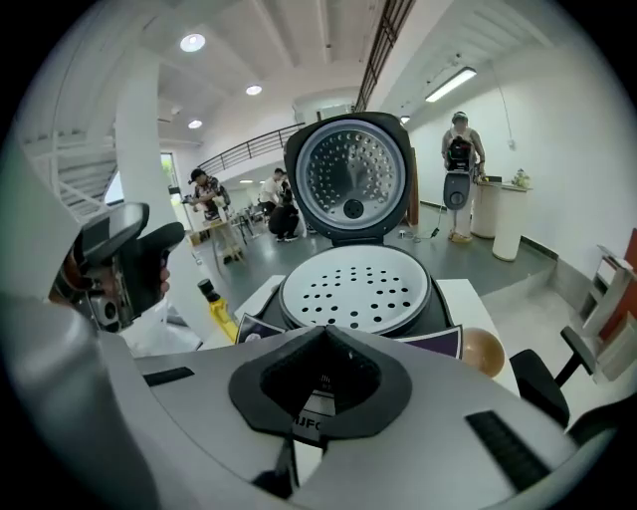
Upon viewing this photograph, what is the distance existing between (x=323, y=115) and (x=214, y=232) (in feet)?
22.645

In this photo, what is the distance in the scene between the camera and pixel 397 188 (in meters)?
0.281

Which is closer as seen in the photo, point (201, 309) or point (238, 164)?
point (201, 309)

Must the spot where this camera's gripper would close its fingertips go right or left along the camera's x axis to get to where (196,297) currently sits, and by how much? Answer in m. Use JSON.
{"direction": "left", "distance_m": 0.940}

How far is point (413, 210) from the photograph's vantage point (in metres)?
2.241

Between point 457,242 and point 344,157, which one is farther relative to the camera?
point 457,242

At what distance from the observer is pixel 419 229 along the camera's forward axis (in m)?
2.132

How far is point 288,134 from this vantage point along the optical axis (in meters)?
4.982

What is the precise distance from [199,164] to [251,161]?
9.513 feet

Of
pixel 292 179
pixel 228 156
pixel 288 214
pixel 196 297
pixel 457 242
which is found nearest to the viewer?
pixel 292 179

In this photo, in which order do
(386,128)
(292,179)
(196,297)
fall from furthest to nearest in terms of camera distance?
(196,297), (292,179), (386,128)

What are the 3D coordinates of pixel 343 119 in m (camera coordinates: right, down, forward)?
(0.033, -0.259, 0.229)

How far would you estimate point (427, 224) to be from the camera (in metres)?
2.244

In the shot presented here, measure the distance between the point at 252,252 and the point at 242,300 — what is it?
1443 millimetres

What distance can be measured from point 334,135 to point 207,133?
8.592 metres

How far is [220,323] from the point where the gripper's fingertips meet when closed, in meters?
0.348

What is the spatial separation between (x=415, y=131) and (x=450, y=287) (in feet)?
15.313

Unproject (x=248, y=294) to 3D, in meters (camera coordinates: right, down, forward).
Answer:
(-0.857, 0.444, 1.497)

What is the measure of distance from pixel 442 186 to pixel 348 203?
12.519 ft

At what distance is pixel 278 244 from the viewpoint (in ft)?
9.057

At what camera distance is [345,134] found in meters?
0.252

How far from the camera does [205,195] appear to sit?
68.07 inches

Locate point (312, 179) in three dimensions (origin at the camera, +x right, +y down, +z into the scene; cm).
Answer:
(-3.3, -16.8, 31.7)

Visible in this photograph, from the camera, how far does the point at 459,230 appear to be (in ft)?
4.912

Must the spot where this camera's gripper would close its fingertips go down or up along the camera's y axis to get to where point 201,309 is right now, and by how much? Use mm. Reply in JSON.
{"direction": "down", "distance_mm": 362}

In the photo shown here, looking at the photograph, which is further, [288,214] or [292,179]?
[288,214]

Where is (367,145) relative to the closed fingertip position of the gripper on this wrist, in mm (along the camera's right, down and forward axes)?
(89, -269, 150)
